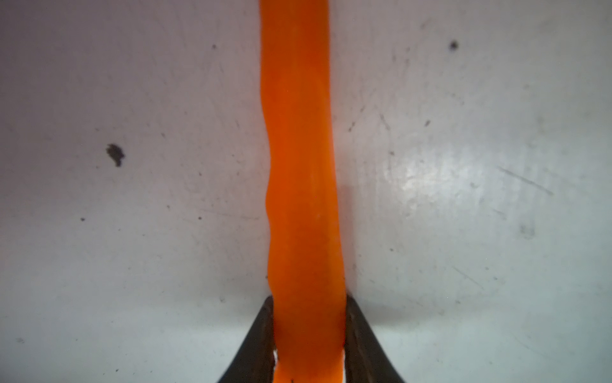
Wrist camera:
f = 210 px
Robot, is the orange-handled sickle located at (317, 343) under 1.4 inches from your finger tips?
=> yep
